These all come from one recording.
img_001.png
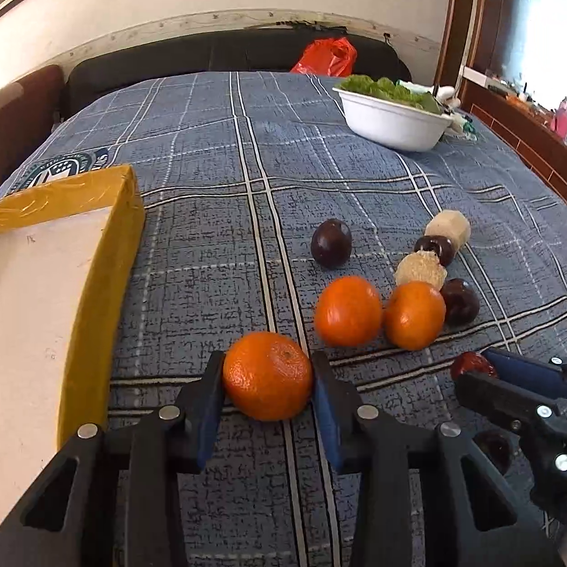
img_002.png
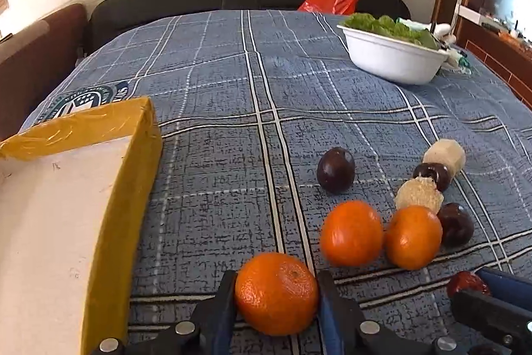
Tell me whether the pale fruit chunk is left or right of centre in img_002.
right
